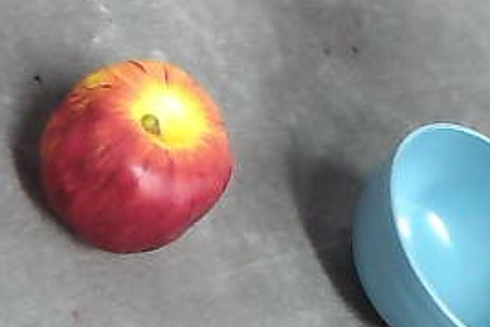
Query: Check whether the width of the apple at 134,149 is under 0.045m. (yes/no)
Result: no
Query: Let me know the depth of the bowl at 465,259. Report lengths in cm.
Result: About 45.6cm from the camera.
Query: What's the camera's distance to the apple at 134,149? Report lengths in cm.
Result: Around 30.9cm.
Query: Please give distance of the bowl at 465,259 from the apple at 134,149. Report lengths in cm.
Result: The distance is about 23.5cm.
